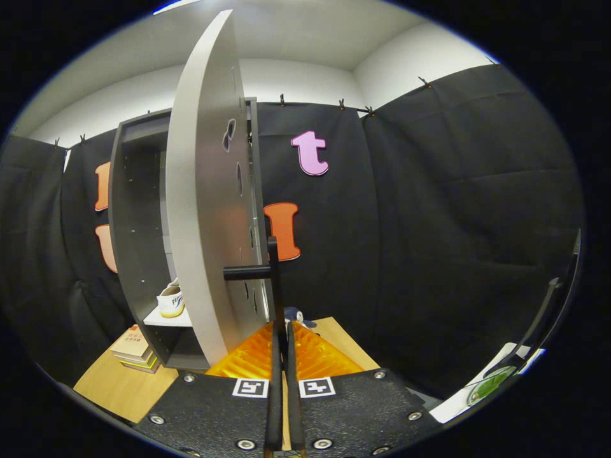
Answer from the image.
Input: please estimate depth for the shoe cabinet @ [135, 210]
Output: 439 mm
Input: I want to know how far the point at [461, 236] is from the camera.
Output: 673 mm
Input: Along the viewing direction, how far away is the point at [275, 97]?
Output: 959 mm
